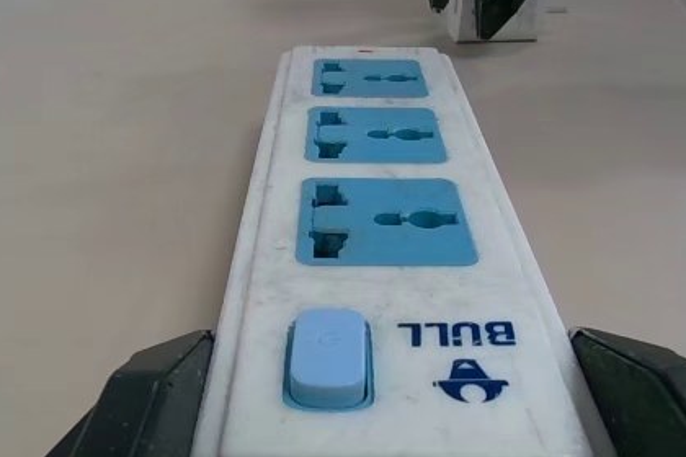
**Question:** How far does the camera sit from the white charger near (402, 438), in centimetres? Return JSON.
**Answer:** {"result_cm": 8.2}

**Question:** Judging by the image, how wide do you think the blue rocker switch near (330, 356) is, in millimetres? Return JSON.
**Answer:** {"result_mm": 11}

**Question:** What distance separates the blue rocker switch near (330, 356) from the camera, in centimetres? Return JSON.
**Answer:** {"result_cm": 8.9}

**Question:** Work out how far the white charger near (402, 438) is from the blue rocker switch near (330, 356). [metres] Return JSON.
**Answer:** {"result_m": 0.015}

